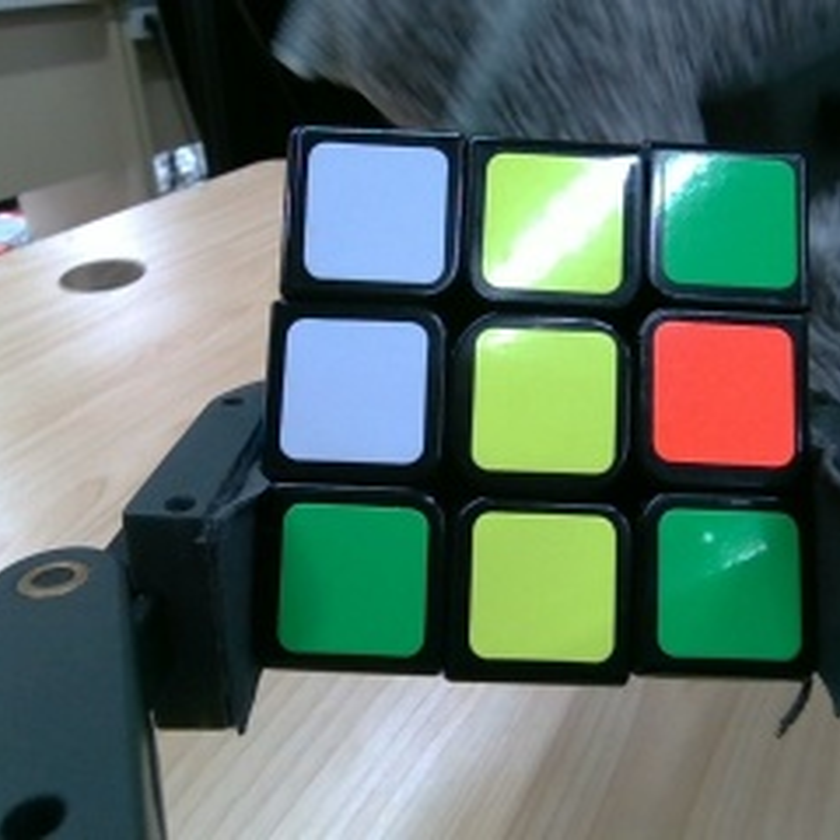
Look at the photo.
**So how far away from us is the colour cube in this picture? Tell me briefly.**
The colour cube appears at a camera distance of 0.084 m.

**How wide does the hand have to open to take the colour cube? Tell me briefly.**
The estimated width of the colour cube is 0.060 m.

